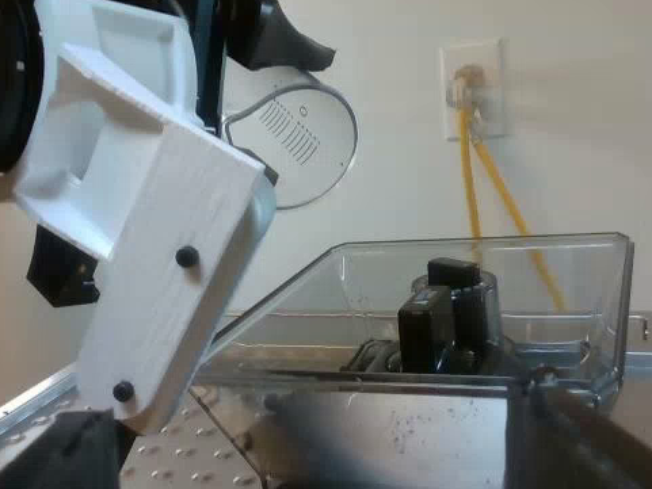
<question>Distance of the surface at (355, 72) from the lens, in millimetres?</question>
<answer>around 1111 millimetres</answer>
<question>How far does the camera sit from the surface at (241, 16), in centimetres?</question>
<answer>around 27 centimetres</answer>
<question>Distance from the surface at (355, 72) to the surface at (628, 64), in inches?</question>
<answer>around 13 inches</answer>
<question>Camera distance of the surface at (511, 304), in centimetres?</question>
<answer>around 38 centimetres</answer>
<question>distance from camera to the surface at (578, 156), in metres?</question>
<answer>around 1.05 metres</answer>
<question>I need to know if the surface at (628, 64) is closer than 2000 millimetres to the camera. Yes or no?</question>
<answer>yes</answer>
